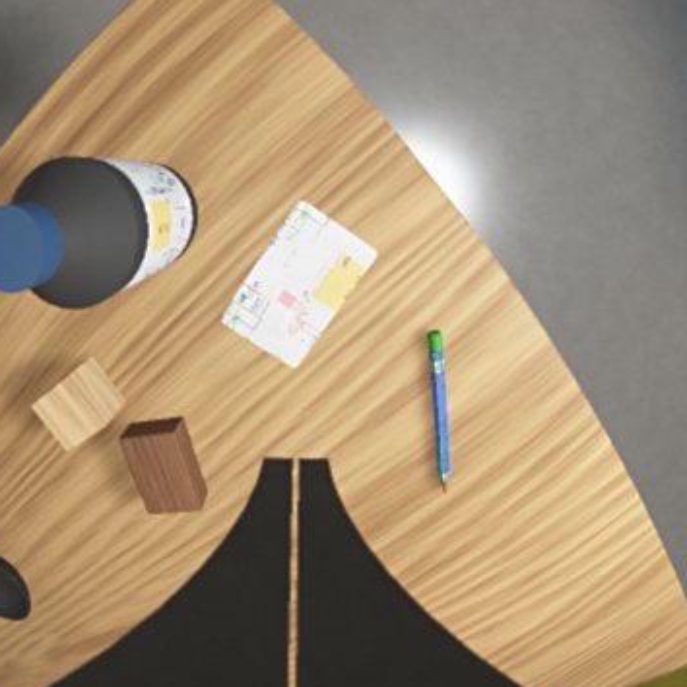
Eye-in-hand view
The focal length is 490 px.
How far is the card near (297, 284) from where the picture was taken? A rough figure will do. 281mm
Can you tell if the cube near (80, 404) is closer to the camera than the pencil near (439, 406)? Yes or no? yes
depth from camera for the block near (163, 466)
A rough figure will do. 290mm
